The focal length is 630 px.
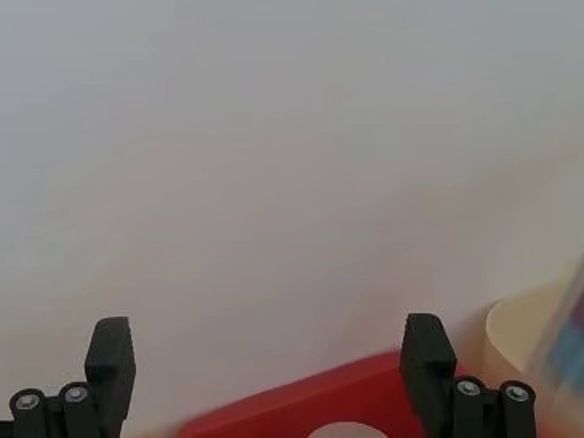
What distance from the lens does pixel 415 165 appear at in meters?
0.361

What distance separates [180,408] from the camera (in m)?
0.330

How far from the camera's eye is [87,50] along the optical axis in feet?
0.808

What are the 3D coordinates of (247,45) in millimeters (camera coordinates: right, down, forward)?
(-20, -75, 282)

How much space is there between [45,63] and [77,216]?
0.064 meters

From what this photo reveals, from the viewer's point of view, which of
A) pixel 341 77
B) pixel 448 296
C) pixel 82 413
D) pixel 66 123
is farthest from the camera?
pixel 448 296

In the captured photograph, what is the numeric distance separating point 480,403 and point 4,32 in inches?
8.00

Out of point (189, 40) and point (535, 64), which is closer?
point (189, 40)

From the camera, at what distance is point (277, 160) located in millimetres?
312

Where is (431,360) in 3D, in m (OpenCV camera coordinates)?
(0.034, 0.035, 0.154)

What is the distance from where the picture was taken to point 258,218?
1.039 ft

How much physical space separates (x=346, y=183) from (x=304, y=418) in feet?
0.458

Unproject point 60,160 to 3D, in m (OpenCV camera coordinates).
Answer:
(-0.095, -0.024, 0.255)

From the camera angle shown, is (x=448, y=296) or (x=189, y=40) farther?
(x=448, y=296)

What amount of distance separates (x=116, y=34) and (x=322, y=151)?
0.118 metres

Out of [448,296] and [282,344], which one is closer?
[282,344]

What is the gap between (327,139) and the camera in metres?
0.323

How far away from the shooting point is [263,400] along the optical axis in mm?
355

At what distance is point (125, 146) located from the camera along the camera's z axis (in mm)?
268

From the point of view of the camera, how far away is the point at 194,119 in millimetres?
281

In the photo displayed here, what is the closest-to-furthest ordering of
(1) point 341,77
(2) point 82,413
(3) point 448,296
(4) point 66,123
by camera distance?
(2) point 82,413, (4) point 66,123, (1) point 341,77, (3) point 448,296

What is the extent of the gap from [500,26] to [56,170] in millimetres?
232

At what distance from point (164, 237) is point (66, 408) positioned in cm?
16.0
